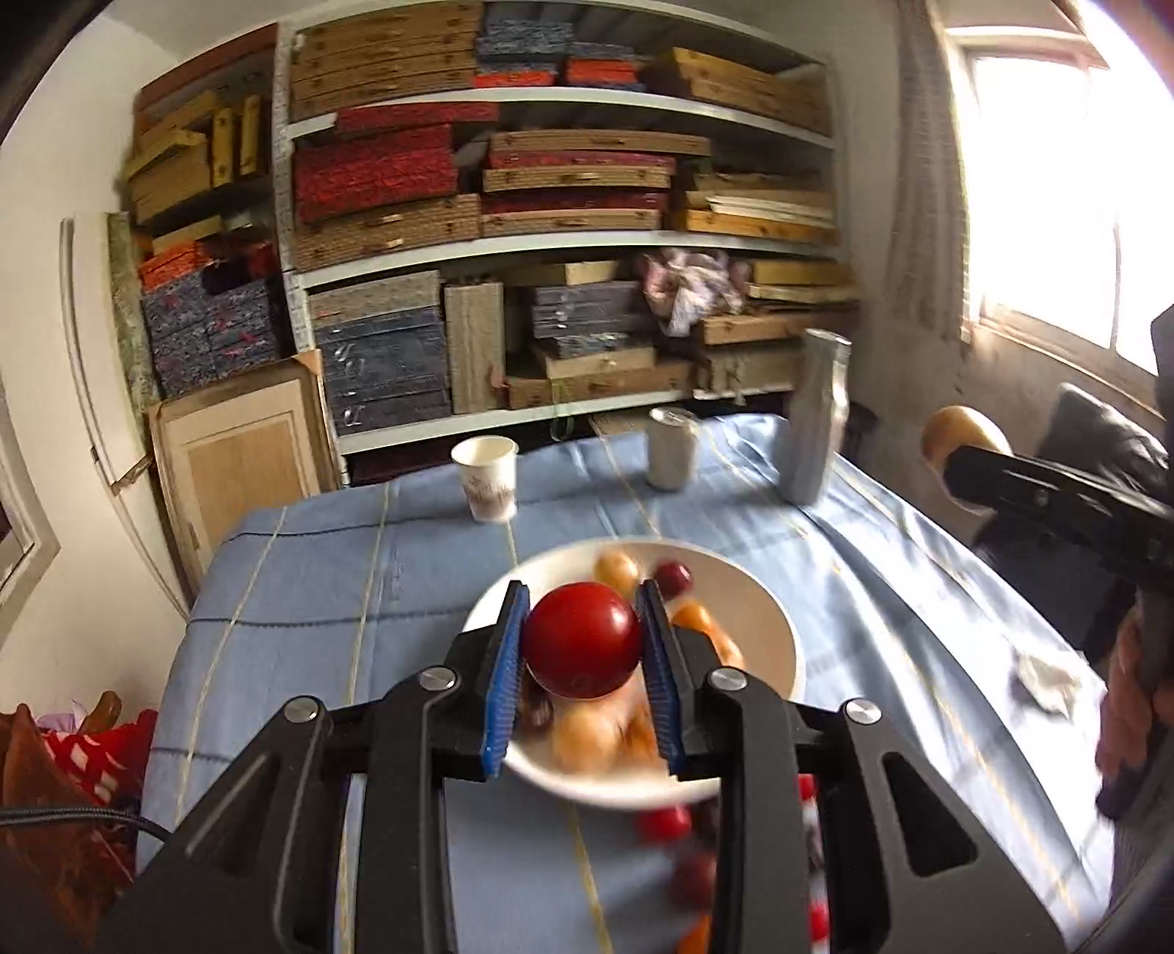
Operator: Quick check: how far is the silver bottle @ column 817, row 415 from the paper cup @ column 486, row 478? Reply in plain English.
Robot: The distance from the silver bottle @ column 817, row 415 to the paper cup @ column 486, row 478 is 38.3 cm.
Operator: Looking at the paper cup @ column 486, row 478, how wide is it? Reply in plain English.
Robot: The real-world width of the paper cup @ column 486, row 478 is close to 6.4 cm.
Operator: Give the true size of the paper cup @ column 486, row 478 along its longest axis. Reply in plain English.
Robot: Based on the photo, the length of the paper cup @ column 486, row 478 is estimated at 10.1 cm.
Operator: For a two-finger grasp, how wide is the can @ column 672, row 457? Reply in plain English.
Robot: The span of the can @ column 672, row 457 from edge to edge is 5.9 cm.
Operator: What's the camera's distance to the red tomato @ column 582, row 641? Reply in plain English.
Robot: Relative to the camera, the red tomato @ column 582, row 641 sits at a depth of 9.8 cm.
Operator: The can @ column 672, row 457, length end to end? Reply in plain English.
Robot: Lengthwise, the can @ column 672, row 457 comes in at around 10.3 cm.
Operator: Can you tell me whether the tan fruit @ column 954, row 441 or the silver bottle @ column 817, row 415 is closer to the camera? Reply in plain English.
Robot: Of the silver bottle @ column 817, row 415 and the tan fruit @ column 954, row 441, the one nearer the lens is the tan fruit.
